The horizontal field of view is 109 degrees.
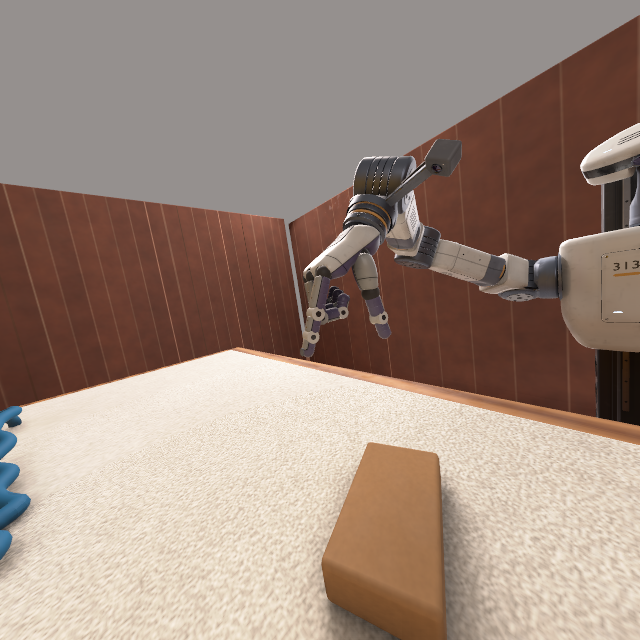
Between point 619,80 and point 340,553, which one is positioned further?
point 619,80

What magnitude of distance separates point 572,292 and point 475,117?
5.103 ft

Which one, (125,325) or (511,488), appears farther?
(125,325)

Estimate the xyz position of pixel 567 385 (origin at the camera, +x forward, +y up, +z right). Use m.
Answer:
(1.362, -0.393, 1.486)

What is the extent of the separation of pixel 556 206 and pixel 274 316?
243.8 cm

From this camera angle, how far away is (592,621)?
14.1 centimetres

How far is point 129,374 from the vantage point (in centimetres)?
183.6

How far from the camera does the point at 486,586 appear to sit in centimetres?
16.3

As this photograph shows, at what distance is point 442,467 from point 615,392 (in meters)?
0.797

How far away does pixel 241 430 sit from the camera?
41.6 cm

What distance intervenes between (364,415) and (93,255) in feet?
7.562

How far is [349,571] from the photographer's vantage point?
0.156m

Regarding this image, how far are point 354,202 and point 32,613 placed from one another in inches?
19.51

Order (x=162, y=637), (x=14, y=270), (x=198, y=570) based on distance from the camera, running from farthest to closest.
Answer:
(x=14, y=270), (x=198, y=570), (x=162, y=637)

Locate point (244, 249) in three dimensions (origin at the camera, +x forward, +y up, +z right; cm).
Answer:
(248.6, 77.3, -82.7)

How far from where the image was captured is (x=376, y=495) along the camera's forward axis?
209 mm

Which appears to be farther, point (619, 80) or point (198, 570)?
point (619, 80)

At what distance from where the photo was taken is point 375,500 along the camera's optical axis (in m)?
0.204

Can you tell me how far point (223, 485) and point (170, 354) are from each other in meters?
2.111

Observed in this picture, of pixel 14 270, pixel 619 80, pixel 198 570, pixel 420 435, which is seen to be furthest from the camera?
pixel 14 270

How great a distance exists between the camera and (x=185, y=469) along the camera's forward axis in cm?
33.4

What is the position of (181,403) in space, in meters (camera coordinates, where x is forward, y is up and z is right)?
(0.586, -0.216, -0.357)

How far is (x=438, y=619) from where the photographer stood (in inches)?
5.11
